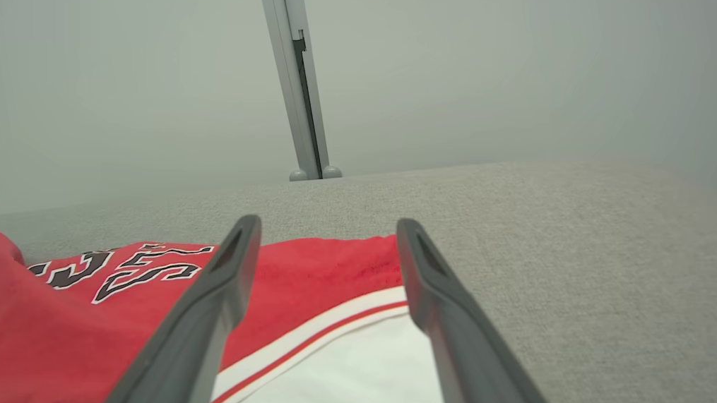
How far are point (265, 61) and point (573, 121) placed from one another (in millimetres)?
549

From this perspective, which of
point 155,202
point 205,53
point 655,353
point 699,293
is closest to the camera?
point 655,353

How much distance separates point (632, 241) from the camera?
0.856 feet

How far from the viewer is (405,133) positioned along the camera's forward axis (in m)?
0.660

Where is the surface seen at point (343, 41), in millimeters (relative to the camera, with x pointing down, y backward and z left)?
(-269, -583, 25)

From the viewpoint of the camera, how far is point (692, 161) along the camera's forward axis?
0.653 meters

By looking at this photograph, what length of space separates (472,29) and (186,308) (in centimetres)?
61.7

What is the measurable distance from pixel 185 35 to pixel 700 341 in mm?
718

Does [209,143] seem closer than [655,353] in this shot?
No

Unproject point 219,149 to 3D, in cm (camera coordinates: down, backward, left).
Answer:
(-10.7, -68.3, 28.1)

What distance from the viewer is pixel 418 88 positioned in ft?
2.026

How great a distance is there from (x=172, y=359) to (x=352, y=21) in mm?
601

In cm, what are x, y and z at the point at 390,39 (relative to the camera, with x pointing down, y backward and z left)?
(-26.8, -57.8, -5.2)

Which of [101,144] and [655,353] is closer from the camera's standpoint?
[655,353]

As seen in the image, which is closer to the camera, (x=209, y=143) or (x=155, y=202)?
(x=155, y=202)

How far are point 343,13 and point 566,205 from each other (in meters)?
0.446

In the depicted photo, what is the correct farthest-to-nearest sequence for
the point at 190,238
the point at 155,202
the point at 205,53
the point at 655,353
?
1. the point at 205,53
2. the point at 155,202
3. the point at 190,238
4. the point at 655,353

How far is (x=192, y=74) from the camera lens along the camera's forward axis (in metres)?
0.610

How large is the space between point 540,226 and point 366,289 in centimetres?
15.8

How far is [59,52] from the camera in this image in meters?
0.592

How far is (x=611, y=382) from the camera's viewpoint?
0.566ft

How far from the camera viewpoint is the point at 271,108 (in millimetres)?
639

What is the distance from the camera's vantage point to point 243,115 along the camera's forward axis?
64.7 centimetres
